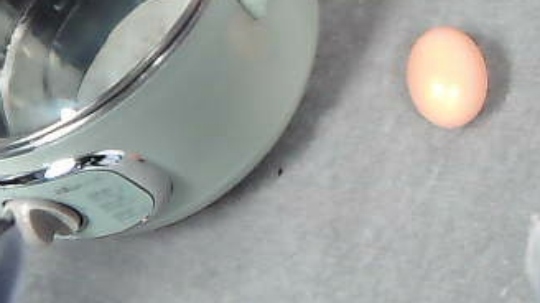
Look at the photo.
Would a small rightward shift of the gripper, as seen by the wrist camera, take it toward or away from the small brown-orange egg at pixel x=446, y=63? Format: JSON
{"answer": "toward"}
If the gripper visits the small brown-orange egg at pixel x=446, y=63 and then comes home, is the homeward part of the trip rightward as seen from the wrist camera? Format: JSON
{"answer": "no"}
